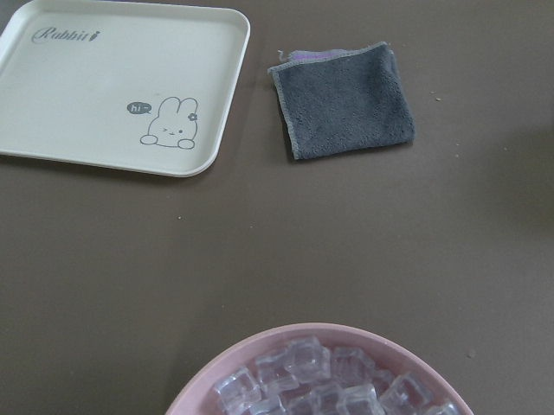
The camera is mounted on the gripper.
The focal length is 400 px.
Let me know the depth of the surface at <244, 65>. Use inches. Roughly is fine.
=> 18 in
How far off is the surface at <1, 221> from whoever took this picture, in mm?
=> 402 mm
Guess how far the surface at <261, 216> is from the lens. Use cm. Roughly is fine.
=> 38 cm
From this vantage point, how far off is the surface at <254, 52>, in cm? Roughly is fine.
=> 46 cm
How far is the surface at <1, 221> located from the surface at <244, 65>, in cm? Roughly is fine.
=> 30 cm
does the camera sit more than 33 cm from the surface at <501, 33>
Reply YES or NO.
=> YES
